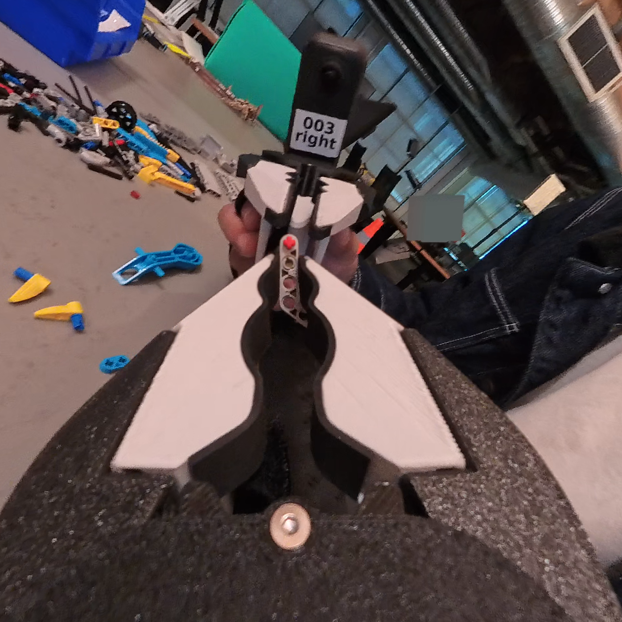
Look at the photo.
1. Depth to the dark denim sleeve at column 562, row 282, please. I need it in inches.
About 12.3 in.
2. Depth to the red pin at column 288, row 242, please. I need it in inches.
About 5.5 in.
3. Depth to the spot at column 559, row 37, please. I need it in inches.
About 116.0 in.
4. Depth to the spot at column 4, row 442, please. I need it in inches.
About 5.4 in.
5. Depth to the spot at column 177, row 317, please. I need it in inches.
About 10.1 in.
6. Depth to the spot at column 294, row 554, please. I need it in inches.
About 2.1 in.
